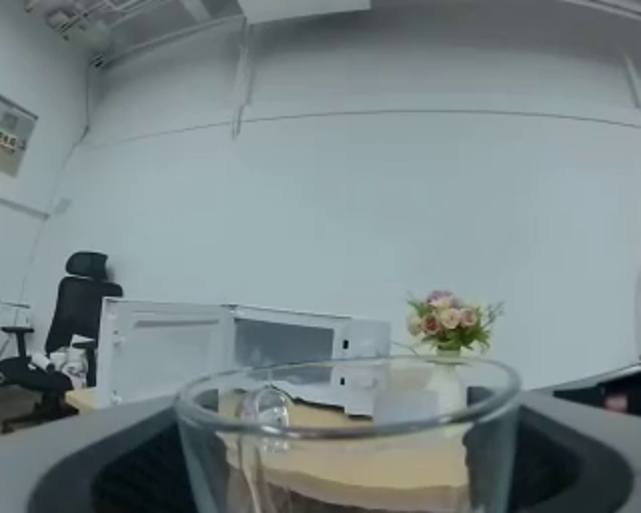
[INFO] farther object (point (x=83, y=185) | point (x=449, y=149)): Point (x=83, y=185)
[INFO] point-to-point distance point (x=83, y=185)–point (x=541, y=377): 11.7 ft
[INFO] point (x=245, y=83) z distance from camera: 6.4 ft
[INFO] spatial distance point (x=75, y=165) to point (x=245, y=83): 6.2 ft
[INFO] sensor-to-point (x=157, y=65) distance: 7.6 ft
